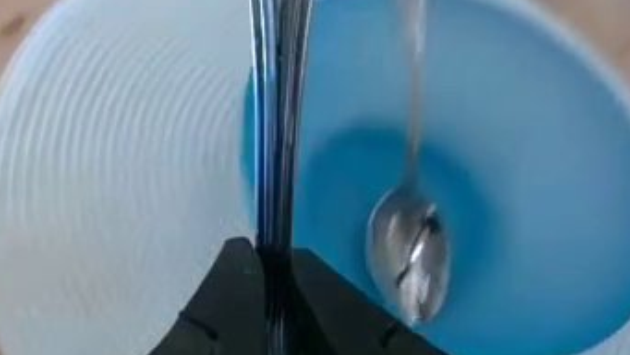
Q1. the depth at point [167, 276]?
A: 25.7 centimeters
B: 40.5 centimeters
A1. A

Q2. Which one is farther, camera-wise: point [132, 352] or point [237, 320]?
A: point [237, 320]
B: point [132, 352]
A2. B

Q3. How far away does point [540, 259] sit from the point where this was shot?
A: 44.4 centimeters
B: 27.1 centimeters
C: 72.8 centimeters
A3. B

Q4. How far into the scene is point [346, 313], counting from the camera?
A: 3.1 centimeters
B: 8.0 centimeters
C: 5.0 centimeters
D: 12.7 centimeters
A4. B

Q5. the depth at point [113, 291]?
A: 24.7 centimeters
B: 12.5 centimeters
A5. A

